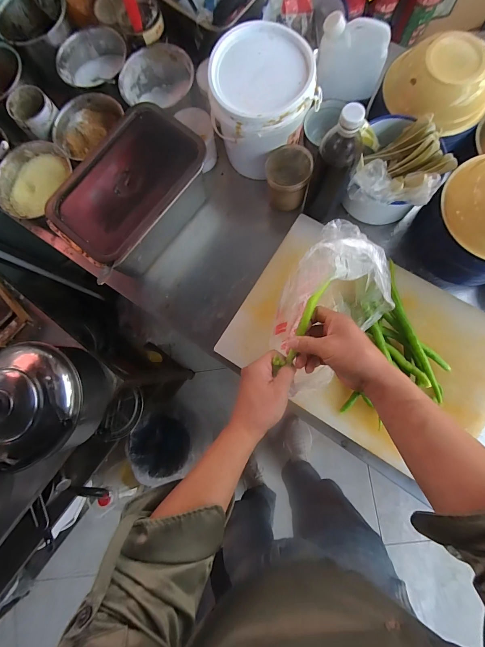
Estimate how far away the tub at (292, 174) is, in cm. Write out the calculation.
Endpoints: (289, 144), (289, 211)
Physical span ≈ 13.2 cm
Span in pixels = 211 − 144 = 67 px
Focal length ≈ 300 px
Distance from the camera = focal length × physical span / span in pixels = 300 × 13.2 / 67 = 59.1 cm
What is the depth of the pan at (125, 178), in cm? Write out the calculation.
Endpoints: (189, 128), (83, 253)
Physical span ≈ 31.1 cm
Span in pixels = √((189 − 83)² + (253 − 128)²) = 164 px
Distance from the camera = focal length × physical span / span in pixels = 300 × 31.1 / 164 = 56.9 cm
